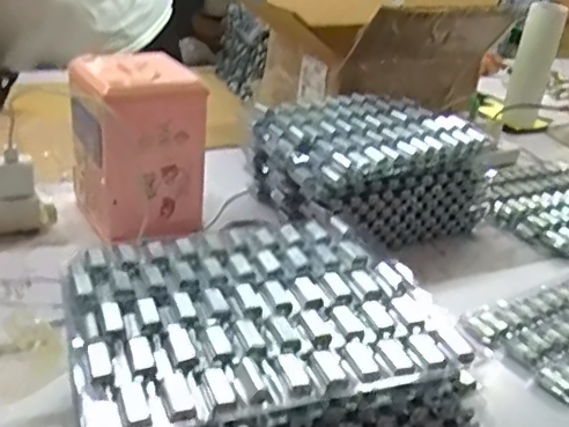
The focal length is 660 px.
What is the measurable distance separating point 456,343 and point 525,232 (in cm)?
42.5

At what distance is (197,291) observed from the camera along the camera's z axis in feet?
1.55

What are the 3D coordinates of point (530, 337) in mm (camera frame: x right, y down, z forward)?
(234, 118, 631)

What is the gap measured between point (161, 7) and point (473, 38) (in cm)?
62.3

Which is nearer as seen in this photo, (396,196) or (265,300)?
(265,300)

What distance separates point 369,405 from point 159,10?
3.461 ft

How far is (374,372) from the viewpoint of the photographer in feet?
1.34

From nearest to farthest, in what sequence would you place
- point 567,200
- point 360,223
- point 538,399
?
point 538,399 < point 360,223 < point 567,200

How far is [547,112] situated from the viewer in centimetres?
120.9

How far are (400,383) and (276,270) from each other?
0.452 feet

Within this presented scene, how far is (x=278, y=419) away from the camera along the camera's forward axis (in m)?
0.39

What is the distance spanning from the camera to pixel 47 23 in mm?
1279

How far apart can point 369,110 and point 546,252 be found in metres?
0.28

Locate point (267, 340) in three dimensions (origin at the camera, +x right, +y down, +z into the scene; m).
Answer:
(-0.011, 0.083, 0.426)

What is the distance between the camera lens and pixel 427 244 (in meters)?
0.80

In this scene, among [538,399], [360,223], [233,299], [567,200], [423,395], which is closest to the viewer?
[423,395]

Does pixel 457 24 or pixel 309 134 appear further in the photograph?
pixel 457 24

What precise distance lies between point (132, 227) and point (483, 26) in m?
0.58

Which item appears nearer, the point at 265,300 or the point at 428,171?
the point at 265,300

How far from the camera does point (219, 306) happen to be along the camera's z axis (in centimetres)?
45.5

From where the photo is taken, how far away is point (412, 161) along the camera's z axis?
74.4cm

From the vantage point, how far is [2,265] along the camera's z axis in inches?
27.08

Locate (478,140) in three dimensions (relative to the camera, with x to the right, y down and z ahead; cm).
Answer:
(23.1, -8.7, 78.8)
